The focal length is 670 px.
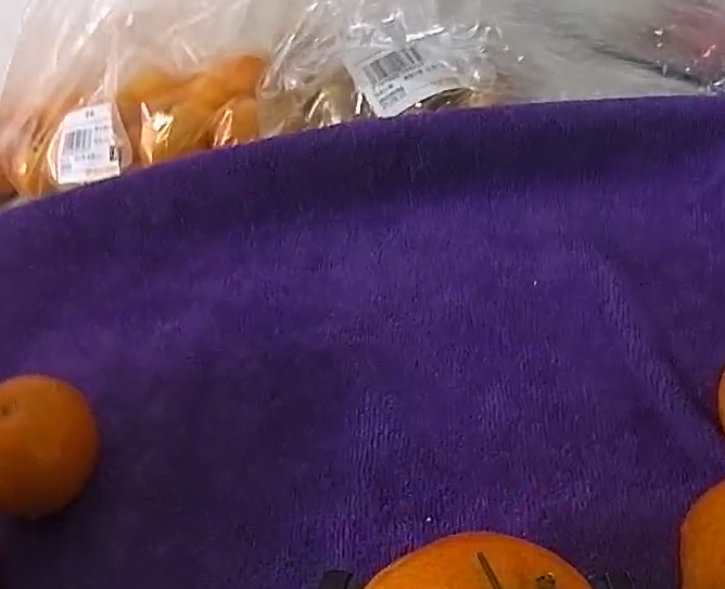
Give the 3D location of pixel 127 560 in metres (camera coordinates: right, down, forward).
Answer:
(-0.062, 0.064, 0.153)

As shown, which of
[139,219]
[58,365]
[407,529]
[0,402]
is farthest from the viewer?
[139,219]

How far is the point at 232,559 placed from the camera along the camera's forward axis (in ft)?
0.480

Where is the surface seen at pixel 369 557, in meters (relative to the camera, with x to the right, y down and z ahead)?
(0.001, 0.057, 0.138)

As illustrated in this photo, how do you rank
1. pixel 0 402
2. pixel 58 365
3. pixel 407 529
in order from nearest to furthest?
1. pixel 407 529
2. pixel 0 402
3. pixel 58 365

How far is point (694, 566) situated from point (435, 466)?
0.223 ft

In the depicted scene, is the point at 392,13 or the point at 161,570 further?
the point at 392,13

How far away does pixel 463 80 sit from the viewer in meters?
0.246

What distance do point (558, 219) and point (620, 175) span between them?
27mm

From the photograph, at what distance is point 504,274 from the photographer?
7.64 inches

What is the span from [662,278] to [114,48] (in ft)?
0.885

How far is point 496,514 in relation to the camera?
0.451 feet

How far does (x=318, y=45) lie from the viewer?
0.255m

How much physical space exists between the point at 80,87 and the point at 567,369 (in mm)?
278

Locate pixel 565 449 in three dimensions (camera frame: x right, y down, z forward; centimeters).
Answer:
(4.6, 3.5, 14.5)

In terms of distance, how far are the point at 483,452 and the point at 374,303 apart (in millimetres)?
65

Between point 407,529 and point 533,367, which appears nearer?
point 407,529

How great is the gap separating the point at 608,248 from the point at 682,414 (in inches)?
2.57

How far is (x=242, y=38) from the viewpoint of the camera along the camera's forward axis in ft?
0.995

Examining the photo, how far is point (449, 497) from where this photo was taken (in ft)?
0.472

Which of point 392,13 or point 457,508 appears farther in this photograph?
point 392,13

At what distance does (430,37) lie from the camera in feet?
0.796

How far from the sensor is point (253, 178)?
232mm
